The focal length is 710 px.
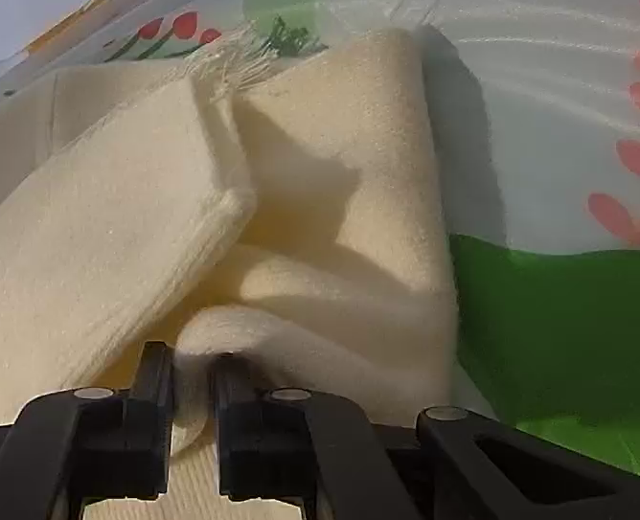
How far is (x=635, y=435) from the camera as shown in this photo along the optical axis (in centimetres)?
13.3

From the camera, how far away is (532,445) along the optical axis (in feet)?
0.283

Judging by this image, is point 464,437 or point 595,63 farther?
point 595,63

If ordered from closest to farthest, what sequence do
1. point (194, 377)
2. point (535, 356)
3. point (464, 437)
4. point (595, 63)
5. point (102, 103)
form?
point (464, 437)
point (194, 377)
point (535, 356)
point (595, 63)
point (102, 103)

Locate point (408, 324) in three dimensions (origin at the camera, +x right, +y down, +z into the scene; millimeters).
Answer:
(18, 13, 146)

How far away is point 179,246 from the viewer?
0.145 meters

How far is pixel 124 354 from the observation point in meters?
0.144

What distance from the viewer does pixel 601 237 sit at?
156mm

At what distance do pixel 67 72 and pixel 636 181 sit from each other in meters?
0.208

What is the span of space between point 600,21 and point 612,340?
0.286 ft

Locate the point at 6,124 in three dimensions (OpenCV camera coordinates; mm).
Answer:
(-124, -53, 261)

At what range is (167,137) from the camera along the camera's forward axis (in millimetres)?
170

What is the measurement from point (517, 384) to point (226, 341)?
65 mm

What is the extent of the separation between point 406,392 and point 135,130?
0.321 feet

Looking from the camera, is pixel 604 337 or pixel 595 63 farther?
pixel 595 63

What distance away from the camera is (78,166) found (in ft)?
0.599

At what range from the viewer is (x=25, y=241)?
178mm

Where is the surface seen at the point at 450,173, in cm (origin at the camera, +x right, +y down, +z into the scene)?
(3.4, -2.2, 18.2)

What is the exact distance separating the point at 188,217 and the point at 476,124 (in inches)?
3.27

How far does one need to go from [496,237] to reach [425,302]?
0.099ft

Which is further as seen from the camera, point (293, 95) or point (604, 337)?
point (293, 95)

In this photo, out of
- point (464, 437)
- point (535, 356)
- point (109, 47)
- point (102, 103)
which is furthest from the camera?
point (109, 47)

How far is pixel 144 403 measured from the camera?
0.324 feet
